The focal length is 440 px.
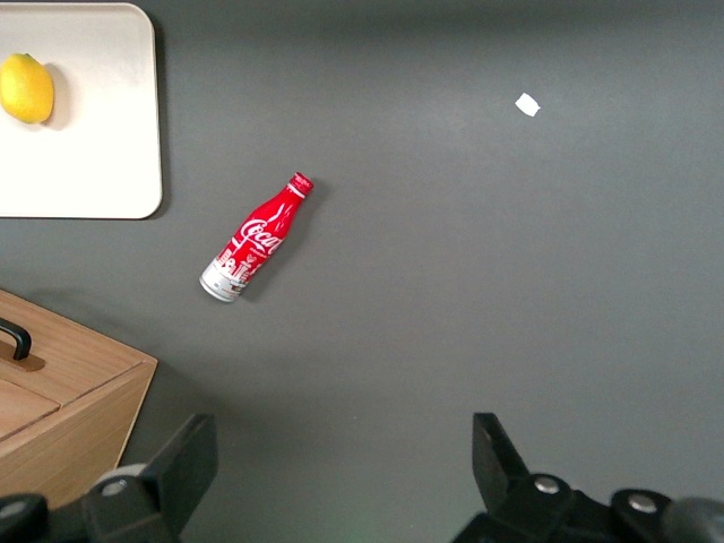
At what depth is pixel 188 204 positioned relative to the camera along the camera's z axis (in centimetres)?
57.9

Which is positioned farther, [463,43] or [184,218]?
[184,218]

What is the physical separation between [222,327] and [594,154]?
54.1cm

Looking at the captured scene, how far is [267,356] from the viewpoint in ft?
1.971

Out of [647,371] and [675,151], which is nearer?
[675,151]

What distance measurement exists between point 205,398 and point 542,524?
0.606m

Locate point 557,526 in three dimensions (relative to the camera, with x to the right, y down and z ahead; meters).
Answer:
(0.036, 0.048, 0.082)

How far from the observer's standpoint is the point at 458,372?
593 mm

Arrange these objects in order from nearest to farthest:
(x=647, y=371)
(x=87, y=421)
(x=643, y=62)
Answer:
(x=87, y=421) → (x=643, y=62) → (x=647, y=371)

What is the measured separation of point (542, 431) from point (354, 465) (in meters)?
0.266

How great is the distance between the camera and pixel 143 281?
0.594 metres

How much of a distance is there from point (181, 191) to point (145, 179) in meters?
0.050

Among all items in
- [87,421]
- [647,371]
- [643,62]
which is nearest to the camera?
[87,421]

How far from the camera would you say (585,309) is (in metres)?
0.576

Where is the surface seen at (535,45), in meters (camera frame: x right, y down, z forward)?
(0.210, -0.282, 0.539)

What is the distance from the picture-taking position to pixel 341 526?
0.628 metres

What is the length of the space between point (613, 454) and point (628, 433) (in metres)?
0.035

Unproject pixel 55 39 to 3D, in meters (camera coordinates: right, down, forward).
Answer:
(-0.402, -0.301, 0.558)

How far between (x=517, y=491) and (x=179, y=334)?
0.587 metres

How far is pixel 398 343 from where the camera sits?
1.939 ft

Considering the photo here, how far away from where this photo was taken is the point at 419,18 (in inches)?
21.26

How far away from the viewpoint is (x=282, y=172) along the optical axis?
0.569 meters

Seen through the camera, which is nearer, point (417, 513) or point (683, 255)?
point (683, 255)
